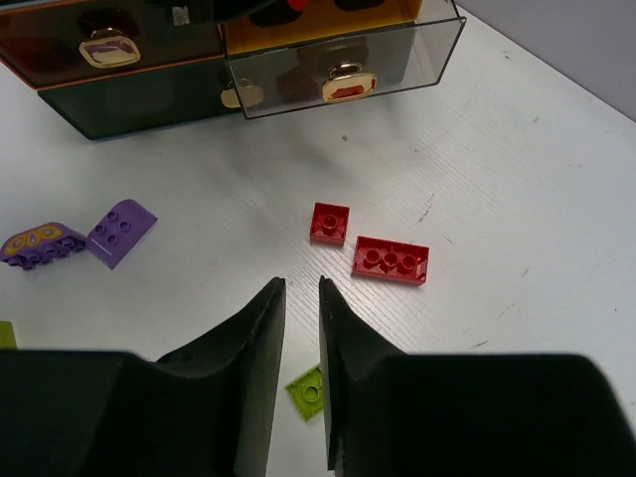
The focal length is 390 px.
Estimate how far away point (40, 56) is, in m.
0.286
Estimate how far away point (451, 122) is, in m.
0.401
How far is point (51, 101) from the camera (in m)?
0.330
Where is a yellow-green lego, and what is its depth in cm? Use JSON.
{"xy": [305, 390], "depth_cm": 31.4}
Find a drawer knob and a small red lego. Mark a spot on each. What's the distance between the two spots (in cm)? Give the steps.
Drawer knob: at (109, 49), depth ≈ 28.5 cm
Small red lego: at (381, 258), depth ≈ 34.8 cm
Gap in the image plane ≈ 26.3 cm
Depth gap = 34.8 - 28.5 = 6.3 cm
Total distance = √(gap in the image plane² + depth gap²) = √(26.3² + 6.3²) = 27.0 cm
